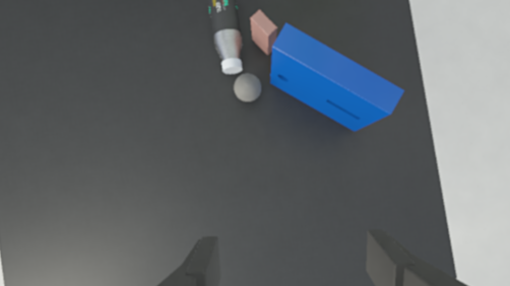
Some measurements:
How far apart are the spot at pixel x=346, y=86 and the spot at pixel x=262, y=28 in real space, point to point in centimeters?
16.1

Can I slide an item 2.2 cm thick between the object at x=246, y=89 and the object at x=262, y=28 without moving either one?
yes

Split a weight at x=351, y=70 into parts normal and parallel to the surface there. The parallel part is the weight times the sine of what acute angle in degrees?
0

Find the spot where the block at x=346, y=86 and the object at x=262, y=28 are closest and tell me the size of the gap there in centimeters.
2.7

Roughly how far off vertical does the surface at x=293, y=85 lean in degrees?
0

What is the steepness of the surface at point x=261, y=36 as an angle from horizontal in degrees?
89

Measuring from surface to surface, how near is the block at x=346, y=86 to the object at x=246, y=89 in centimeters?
1.8

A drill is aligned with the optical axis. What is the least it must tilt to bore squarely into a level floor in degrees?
6

